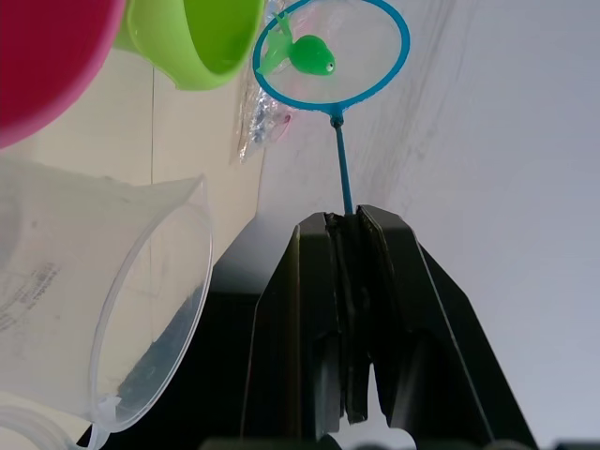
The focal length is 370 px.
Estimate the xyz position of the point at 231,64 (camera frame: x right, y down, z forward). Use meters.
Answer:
(-0.036, -0.082, 0.190)

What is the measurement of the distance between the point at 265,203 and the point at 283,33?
0.627 meters

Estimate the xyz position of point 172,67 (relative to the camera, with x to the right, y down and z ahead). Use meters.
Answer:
(-0.057, -0.069, 0.163)

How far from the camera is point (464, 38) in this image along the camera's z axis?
1.986 ft

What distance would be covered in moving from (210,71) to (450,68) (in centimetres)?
57.4

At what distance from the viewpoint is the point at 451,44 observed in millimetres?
614

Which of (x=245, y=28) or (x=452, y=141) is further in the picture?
(x=452, y=141)

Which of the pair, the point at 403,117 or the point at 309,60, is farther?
the point at 403,117

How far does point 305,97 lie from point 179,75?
2.32 inches

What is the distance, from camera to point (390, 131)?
0.688 metres

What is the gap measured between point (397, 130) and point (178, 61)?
0.583 metres

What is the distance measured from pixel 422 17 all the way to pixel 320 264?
673mm

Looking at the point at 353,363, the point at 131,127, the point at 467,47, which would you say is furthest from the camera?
the point at 467,47

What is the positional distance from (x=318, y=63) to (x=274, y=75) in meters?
0.021

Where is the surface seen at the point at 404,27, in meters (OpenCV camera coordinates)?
(0.049, -0.092, 0.172)

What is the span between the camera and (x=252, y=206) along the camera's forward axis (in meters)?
0.762

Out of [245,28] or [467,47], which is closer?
[245,28]

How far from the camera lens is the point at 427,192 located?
713mm

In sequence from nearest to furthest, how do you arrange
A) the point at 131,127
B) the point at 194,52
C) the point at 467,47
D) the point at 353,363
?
1. the point at 353,363
2. the point at 194,52
3. the point at 131,127
4. the point at 467,47

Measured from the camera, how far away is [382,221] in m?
0.076

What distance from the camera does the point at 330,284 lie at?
0.065m

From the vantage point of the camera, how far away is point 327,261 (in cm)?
6.9

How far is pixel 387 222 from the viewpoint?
7.6 centimetres
